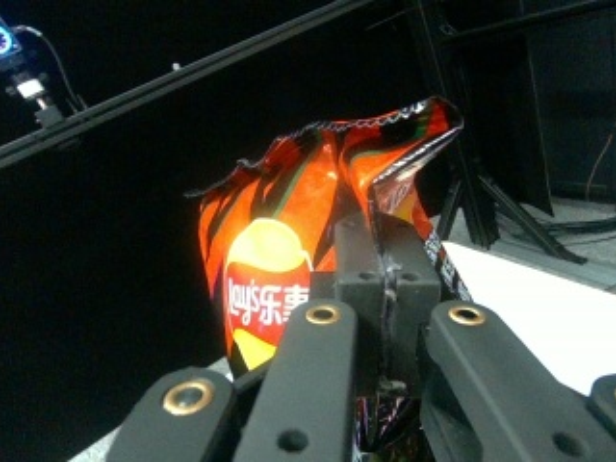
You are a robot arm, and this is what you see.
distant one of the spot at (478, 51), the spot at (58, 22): the spot at (478, 51)
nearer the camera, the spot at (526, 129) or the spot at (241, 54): the spot at (241, 54)
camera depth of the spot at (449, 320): 7.2 cm
